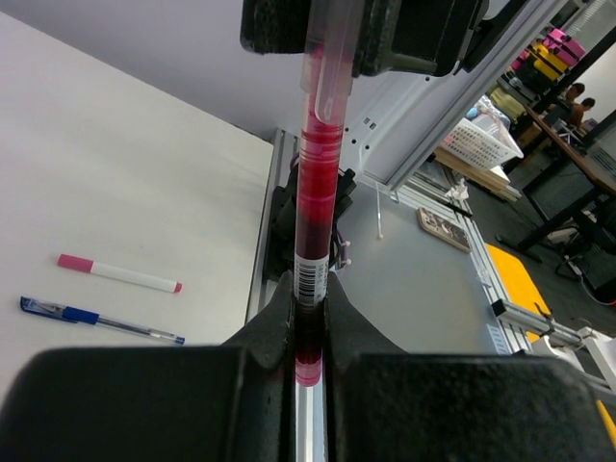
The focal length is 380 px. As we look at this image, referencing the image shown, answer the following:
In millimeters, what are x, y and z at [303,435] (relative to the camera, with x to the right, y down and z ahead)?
(-2, 49, 91)

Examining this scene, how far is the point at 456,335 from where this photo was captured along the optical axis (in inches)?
25.28

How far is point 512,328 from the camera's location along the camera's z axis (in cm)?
75.2

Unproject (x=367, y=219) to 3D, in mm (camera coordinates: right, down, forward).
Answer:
(105, -25, 741)

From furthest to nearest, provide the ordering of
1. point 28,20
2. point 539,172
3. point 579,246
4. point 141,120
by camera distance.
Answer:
1. point 539,172
2. point 579,246
3. point 28,20
4. point 141,120

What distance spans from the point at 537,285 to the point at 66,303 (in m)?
3.47

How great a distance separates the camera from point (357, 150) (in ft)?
1.54

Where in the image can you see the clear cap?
(326, 78)

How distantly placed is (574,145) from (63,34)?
3899mm

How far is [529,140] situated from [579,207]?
44.01 inches

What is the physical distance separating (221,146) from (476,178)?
2.639ft

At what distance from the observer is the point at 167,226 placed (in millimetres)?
480

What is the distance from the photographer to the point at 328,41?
6.6cm

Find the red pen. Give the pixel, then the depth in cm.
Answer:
(313,192), 8.5 cm

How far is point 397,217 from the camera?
0.81m

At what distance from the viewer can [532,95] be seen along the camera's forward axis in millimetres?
4475

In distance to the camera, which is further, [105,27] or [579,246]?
[579,246]

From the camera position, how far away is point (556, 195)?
4051mm
